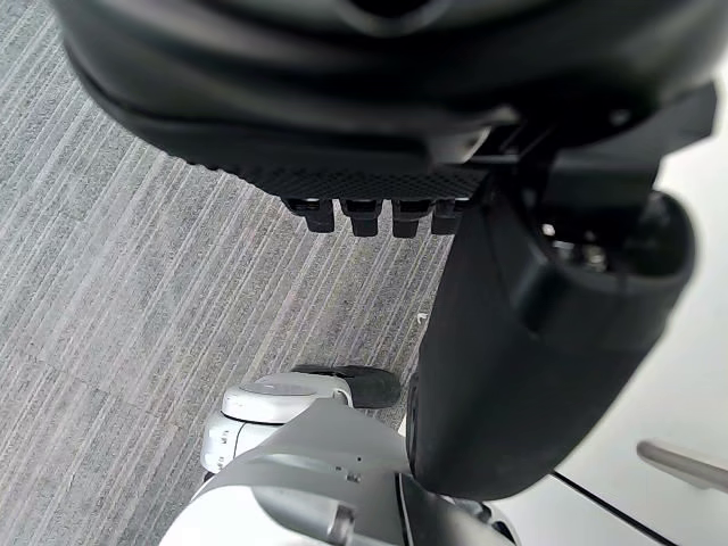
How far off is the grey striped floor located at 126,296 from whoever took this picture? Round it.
0.58 meters
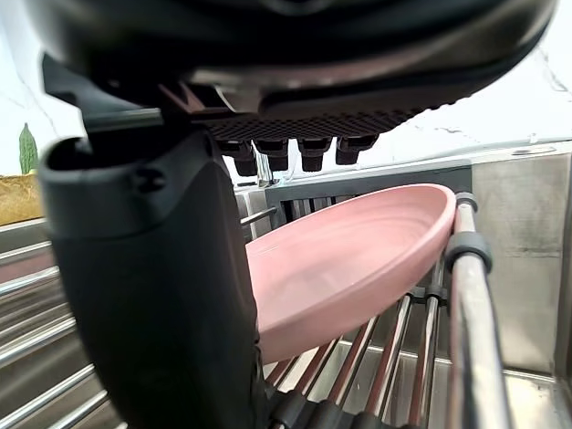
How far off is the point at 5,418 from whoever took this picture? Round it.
0.13 meters
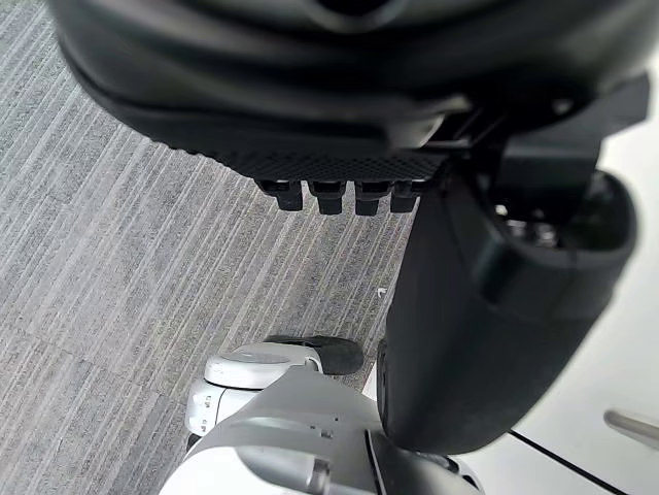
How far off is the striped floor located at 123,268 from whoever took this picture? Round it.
0.57 meters
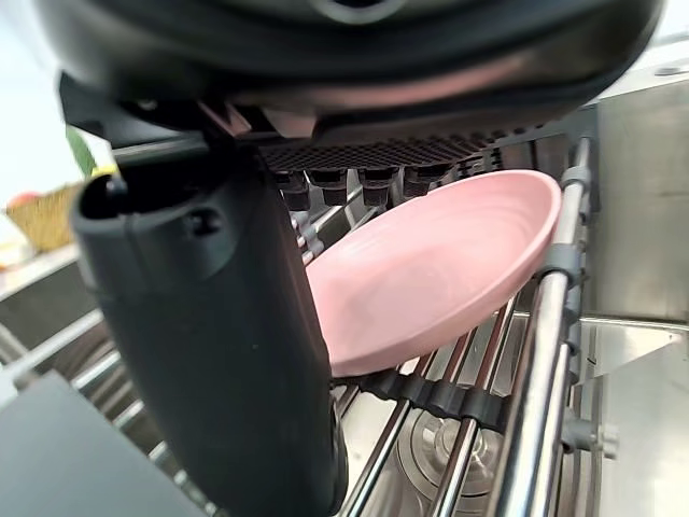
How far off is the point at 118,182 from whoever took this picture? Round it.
0.05 meters
